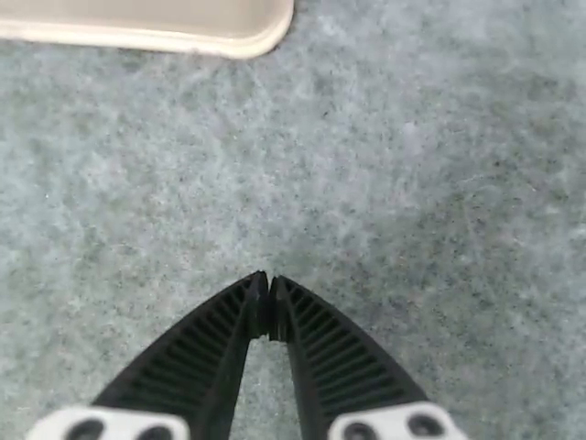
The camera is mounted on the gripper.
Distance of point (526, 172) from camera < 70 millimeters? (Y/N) N.
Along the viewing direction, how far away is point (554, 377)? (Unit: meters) About 0.138 meters.
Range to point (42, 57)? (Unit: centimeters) About 15.1 centimeters.
